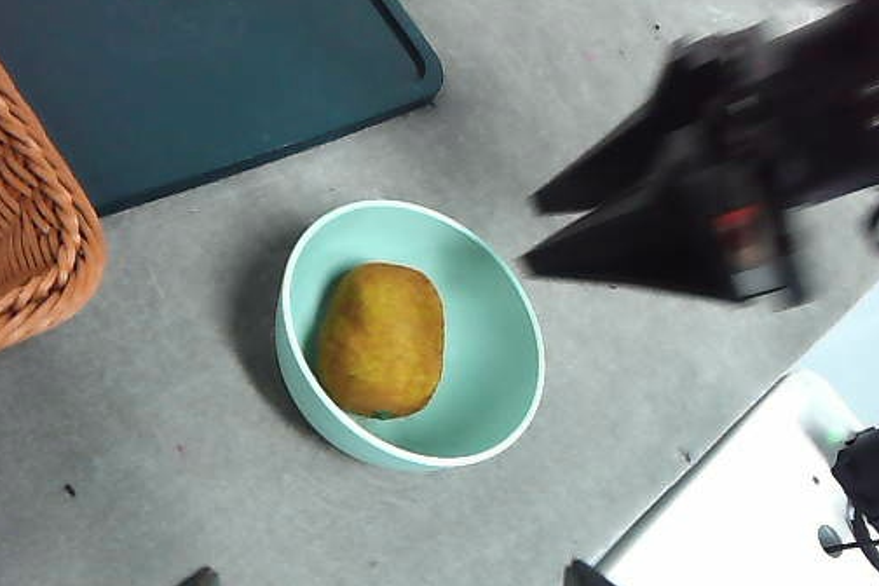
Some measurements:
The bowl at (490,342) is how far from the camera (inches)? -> About 15 in from the camera.
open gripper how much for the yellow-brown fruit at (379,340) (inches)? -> Around 2 in across.
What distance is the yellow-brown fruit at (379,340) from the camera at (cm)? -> The depth is 33 cm.
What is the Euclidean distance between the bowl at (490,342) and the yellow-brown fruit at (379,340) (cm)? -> 7 cm or so.
